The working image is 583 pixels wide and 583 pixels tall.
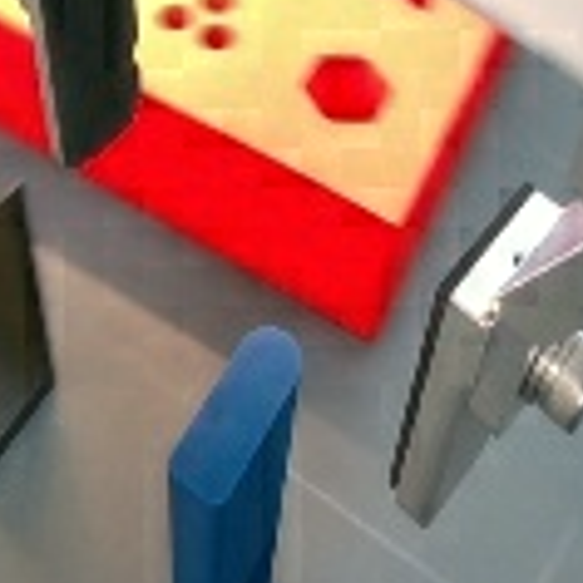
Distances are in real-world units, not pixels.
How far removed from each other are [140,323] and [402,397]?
0.11 m

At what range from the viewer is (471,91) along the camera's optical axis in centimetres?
34.7

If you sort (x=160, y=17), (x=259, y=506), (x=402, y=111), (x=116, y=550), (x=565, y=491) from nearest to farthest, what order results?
(x=259, y=506) < (x=116, y=550) < (x=565, y=491) < (x=402, y=111) < (x=160, y=17)

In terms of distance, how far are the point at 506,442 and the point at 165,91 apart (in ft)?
0.55

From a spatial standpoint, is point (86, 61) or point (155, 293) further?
point (155, 293)

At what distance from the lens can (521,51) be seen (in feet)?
1.42

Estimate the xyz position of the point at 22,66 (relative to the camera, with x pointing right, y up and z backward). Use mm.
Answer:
(-117, 73, -336)

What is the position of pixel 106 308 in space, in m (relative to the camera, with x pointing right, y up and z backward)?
(-0.077, -0.005, -0.315)

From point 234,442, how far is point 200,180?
165 mm

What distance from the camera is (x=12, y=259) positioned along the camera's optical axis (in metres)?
0.25

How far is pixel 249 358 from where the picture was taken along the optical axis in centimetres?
17.9

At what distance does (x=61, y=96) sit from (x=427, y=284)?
22.0cm

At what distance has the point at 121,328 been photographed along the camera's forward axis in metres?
0.31

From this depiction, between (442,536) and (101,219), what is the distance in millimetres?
177

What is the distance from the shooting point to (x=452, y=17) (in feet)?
1.15

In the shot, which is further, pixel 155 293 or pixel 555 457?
pixel 155 293

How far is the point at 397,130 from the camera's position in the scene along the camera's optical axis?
1.013 ft

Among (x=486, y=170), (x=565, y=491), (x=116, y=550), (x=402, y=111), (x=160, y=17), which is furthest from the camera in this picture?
(x=486, y=170)

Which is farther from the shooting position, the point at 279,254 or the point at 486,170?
the point at 486,170

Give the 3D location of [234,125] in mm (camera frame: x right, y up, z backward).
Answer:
(-22, 47, -302)

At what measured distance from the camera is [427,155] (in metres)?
0.30

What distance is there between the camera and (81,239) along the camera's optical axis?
33.4 centimetres

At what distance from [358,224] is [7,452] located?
0.473ft
